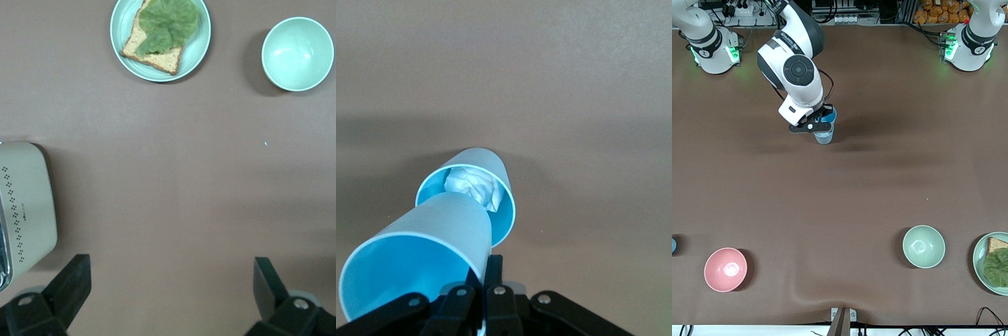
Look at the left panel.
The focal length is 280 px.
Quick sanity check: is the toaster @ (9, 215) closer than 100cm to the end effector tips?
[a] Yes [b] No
a
